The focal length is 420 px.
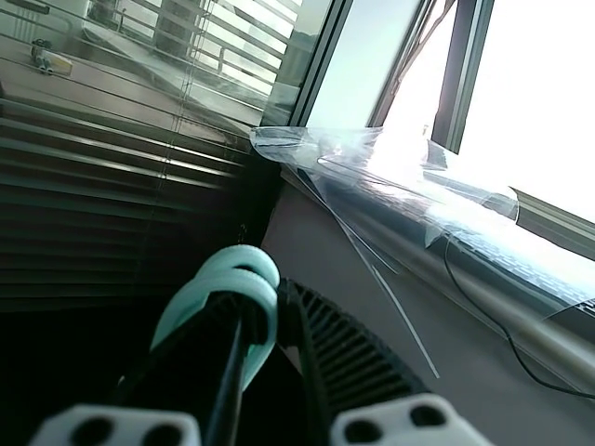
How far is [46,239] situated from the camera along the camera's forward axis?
0.55 metres

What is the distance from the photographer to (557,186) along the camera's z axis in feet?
2.37

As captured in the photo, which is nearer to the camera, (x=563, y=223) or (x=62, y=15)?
(x=62, y=15)

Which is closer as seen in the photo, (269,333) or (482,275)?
(269,333)

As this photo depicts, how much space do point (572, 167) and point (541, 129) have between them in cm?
8.4

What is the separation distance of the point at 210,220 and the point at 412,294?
14.04 inches

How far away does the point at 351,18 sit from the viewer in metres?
0.61

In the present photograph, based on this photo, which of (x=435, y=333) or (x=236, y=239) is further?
(x=236, y=239)

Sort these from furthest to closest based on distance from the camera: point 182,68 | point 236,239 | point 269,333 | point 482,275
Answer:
point 236,239 → point 182,68 → point 482,275 → point 269,333

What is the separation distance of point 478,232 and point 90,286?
20.93 inches

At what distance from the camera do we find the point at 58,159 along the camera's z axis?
510 mm

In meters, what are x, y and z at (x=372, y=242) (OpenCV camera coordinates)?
(0.073, 0.022, 0.479)

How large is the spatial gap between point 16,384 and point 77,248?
7.30 inches

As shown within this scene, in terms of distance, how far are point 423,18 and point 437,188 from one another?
33.5 centimetres

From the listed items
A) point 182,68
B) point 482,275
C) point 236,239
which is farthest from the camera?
point 236,239

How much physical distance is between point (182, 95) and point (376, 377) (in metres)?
0.54

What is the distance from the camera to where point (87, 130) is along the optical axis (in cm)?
51.6

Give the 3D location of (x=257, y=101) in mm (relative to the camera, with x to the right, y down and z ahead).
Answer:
(-75, -181, 625)

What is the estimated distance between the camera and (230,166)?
650 mm

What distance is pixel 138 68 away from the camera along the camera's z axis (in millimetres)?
516

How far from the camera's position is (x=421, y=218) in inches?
18.44

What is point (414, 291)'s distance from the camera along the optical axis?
0.46 m

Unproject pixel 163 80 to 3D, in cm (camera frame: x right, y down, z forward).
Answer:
(-18.6, -18.3, 53.9)
